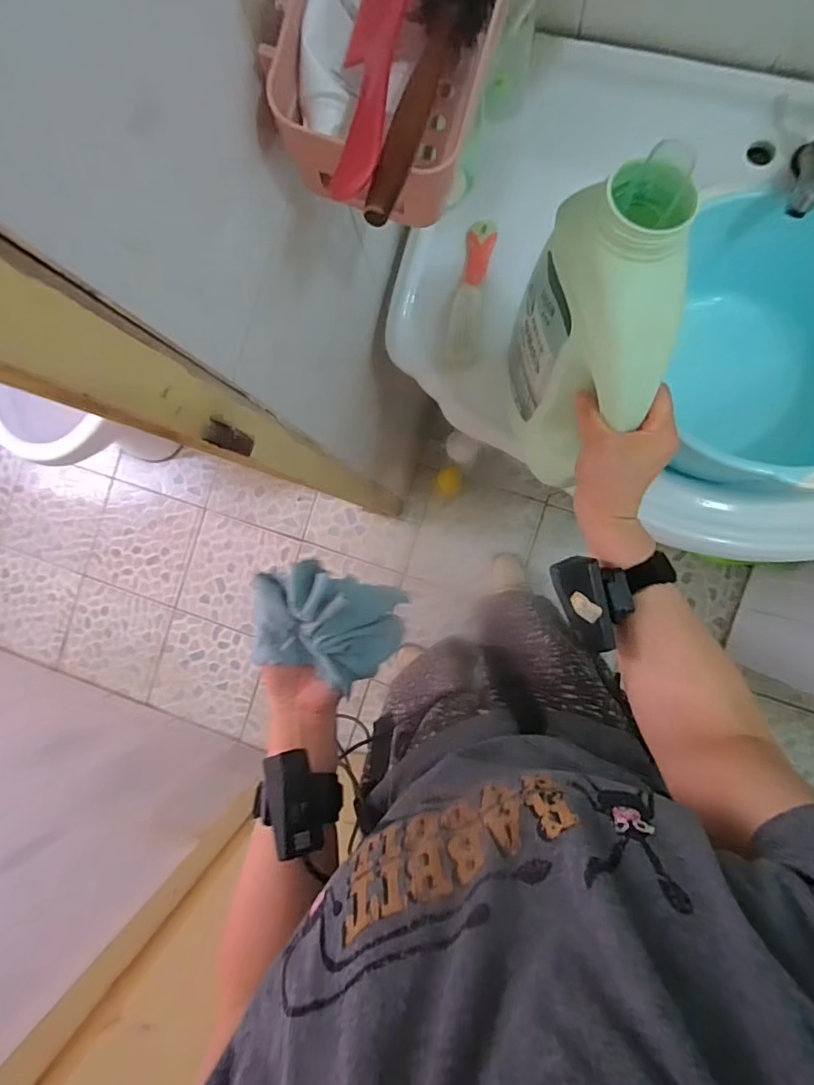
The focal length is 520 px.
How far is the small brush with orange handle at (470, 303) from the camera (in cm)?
58.4
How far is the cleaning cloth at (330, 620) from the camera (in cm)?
46.7
